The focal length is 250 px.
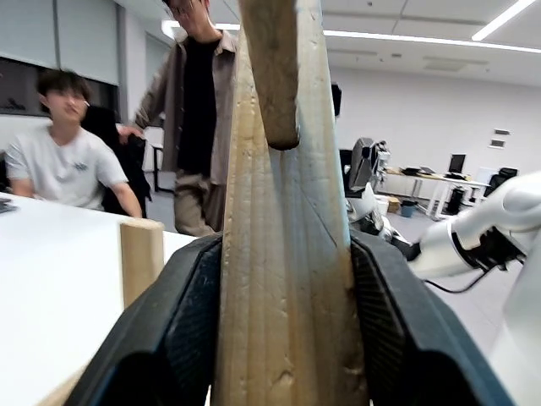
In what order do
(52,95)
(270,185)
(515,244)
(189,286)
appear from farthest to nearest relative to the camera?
(52,95)
(515,244)
(270,185)
(189,286)

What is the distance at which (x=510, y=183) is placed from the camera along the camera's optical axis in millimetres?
271

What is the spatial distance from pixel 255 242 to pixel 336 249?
25 millimetres

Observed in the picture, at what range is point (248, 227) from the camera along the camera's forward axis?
8.2 cm

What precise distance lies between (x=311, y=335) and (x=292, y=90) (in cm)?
6.7

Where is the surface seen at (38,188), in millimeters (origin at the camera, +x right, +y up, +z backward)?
(-1014, 131, -1084)

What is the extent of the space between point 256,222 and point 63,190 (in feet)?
4.568

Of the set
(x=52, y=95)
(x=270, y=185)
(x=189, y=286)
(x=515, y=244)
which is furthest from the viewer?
(x=52, y=95)

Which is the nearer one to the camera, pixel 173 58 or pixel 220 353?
pixel 220 353

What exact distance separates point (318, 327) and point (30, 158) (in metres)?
1.444

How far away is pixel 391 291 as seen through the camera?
0.058m

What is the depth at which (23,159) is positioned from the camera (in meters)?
1.043

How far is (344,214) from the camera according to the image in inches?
3.27

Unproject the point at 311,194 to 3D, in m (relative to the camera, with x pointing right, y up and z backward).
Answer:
(0.011, 0.008, -0.084)

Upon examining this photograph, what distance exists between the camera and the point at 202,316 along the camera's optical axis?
6.5 centimetres

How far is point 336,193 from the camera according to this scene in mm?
85

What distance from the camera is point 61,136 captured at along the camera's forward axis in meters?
1.072

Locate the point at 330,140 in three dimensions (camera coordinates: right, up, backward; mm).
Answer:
(19, 28, -92)

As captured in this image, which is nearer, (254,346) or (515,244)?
(254,346)

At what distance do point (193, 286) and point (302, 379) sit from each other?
1.46 inches

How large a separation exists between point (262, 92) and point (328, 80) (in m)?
0.045

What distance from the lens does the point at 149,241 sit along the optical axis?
8.53 inches

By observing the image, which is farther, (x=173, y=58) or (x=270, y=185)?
(x=173, y=58)
